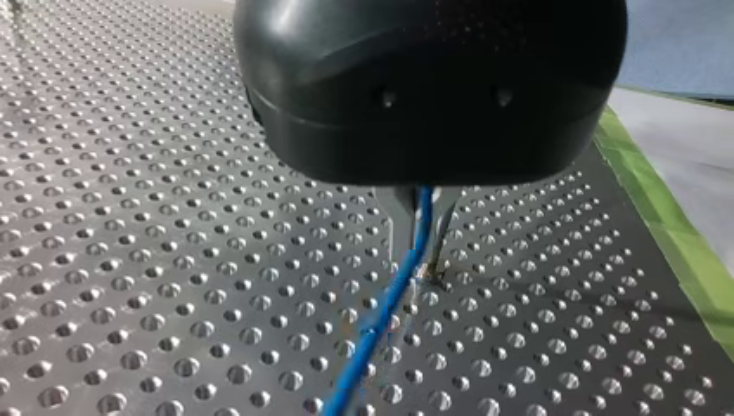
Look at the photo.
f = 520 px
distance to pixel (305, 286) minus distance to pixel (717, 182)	-21.1 cm
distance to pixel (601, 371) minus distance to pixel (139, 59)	-20.3 cm
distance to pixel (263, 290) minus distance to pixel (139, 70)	-18.1 cm
